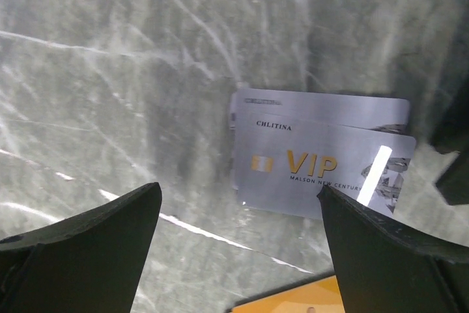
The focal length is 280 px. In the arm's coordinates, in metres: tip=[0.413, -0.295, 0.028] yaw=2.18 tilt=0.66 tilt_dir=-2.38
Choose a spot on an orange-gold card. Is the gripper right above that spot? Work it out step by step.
Orange-gold card: pixel (314, 298)
Going straight down, the gripper lands at: (242, 184)
Error right in the image ≈ 0.045 m
Error up in the image ≈ -0.073 m
Image right, in the arm's axes = (cos(yaw), sin(yaw)) = (cos(2.18), sin(2.18)) = (-0.572, 0.820)
Image up, in the arm's axes = (-sin(yaw), cos(yaw)) = (-0.820, -0.572)
Move = error right * image right + error up * image up = 0.045 * (-0.572, 0.820) + (-0.073) * (-0.820, -0.572) = (0.034, 0.079) m
Goal = tip + move = (0.413, -0.295) + (0.034, 0.079) = (0.447, -0.216) m
Length of the move = sqrt(0.034^2 + 0.079^2) = 0.086 m
Lined up (within 0.02 m)? 0.086 >= 0.02, so no
